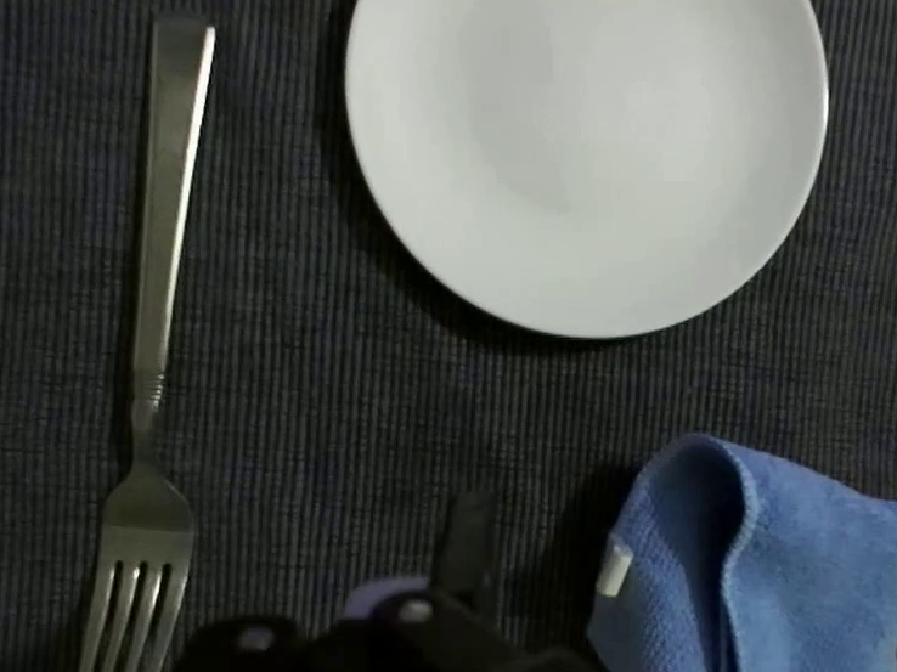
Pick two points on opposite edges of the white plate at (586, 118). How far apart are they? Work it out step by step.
Physical span ≈ 13.5 cm
Edge pixels: (360, 162), (818, 162)
Span in pixels = 818 - 360 = 458 px
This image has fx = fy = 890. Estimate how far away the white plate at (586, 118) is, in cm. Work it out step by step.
Distance = focal length · physical span / span in pixels = 890 · 13.5 / 458 = 26.2 cm
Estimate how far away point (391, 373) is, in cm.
26.6
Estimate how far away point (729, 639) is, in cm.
23.8
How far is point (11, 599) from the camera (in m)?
0.256
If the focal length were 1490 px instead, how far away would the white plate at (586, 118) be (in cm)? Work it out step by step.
Distance = focal length · physical span / span in pixels = 1490 · 13.5 / 458 = 43.9 cm
